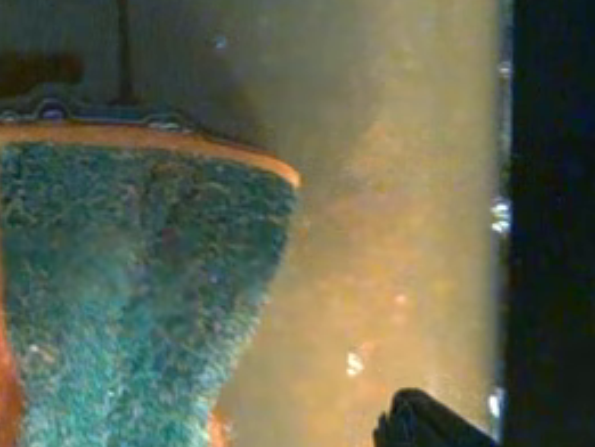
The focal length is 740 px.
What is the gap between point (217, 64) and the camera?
0.146m

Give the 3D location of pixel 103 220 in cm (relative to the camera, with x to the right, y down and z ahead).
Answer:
(-3.0, 0.0, 11.3)

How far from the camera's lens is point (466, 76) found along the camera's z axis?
168mm

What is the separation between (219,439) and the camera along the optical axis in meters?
0.128

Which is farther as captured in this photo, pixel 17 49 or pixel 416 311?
pixel 416 311

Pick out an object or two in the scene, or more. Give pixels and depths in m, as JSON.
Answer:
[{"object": "green-and-orange sponge", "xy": [126, 279], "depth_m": 0.116}]

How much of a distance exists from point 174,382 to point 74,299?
2.1 centimetres

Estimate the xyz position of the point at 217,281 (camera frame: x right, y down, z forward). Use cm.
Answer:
(-1.3, 0.9, 12.1)

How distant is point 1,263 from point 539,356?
12.3 cm

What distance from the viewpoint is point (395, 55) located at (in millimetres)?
161

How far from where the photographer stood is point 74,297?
11.3 cm

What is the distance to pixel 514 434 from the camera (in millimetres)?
187

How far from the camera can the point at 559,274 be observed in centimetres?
17.6

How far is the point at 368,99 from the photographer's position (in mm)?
160

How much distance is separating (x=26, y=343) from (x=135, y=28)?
6.4 cm

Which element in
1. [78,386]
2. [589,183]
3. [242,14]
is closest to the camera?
[78,386]

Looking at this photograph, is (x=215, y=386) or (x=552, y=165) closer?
(x=215, y=386)
